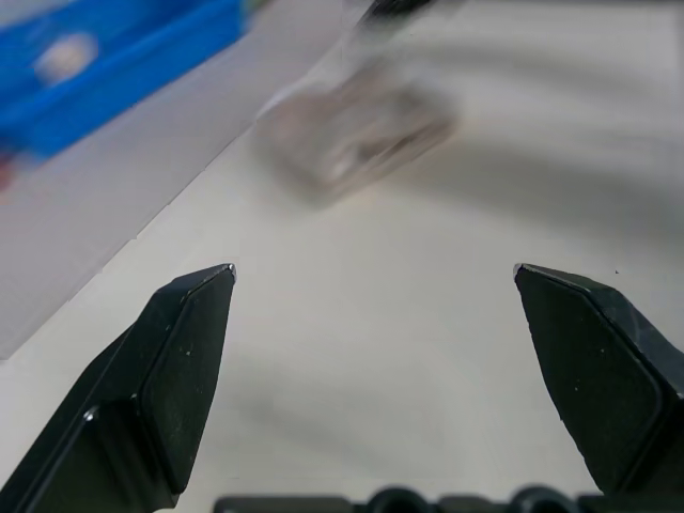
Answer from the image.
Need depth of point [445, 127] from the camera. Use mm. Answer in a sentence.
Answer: From the viewpoint of this photo, point [445, 127] is 355 millimeters away.
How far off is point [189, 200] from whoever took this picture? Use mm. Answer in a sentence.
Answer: As far as I can tell, point [189, 200] is 337 millimeters from the camera.
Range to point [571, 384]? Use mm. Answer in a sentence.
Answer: The depth of point [571, 384] is 79 millimeters.
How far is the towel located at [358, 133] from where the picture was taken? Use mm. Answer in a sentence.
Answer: The range from the camera to the towel located at [358, 133] is 359 millimeters.
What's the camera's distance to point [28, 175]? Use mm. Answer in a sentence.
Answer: Point [28, 175] sits 397 millimeters from the camera.
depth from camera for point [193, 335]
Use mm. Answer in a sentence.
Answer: Point [193, 335] has a depth from the camera of 74 millimeters.
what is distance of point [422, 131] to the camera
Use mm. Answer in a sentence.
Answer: From where the picture was taken, point [422, 131] is about 353 millimeters away.
